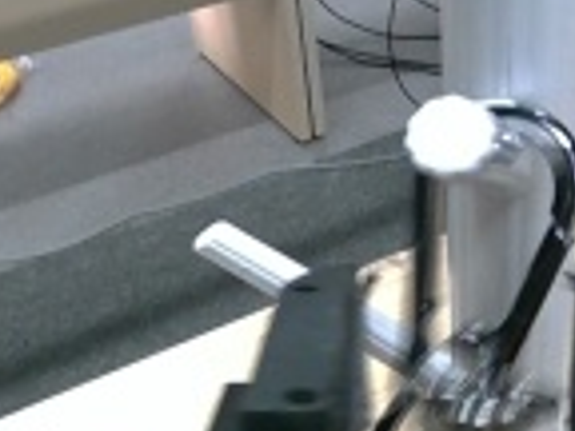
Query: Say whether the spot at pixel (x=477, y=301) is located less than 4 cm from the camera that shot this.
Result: no
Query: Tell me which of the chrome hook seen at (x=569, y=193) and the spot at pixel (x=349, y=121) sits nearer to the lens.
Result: Going with the chrome hook seen at (x=569, y=193).
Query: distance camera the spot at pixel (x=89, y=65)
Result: Its depth is about 211.9 cm.
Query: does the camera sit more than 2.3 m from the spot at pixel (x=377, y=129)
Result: no
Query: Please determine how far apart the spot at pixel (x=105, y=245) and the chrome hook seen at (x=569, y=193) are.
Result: Approximately 149.6 cm.
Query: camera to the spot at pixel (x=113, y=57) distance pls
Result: About 213.6 cm.
